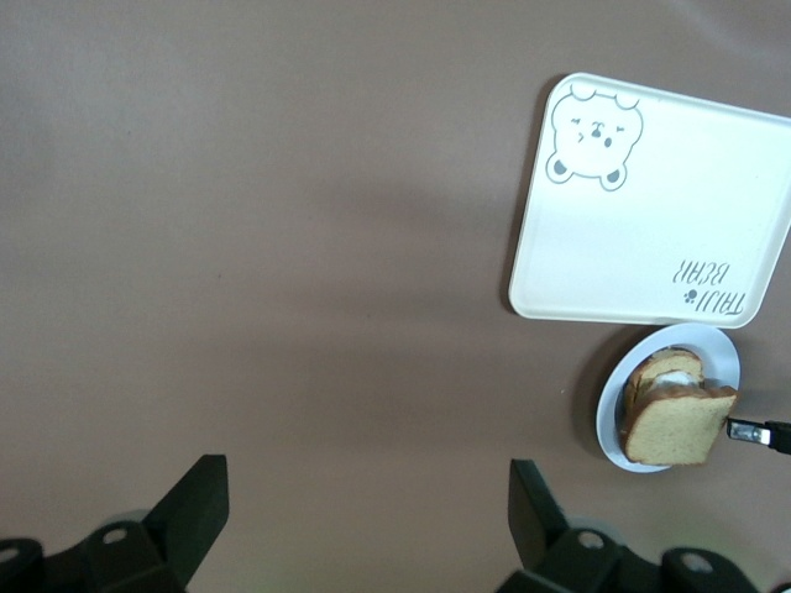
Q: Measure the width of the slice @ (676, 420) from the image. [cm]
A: 11.7 cm
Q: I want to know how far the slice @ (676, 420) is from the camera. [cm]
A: 59.1 cm
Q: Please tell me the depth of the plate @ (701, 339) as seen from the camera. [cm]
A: 61.0 cm
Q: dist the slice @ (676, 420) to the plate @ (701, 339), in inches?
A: 4.3 in
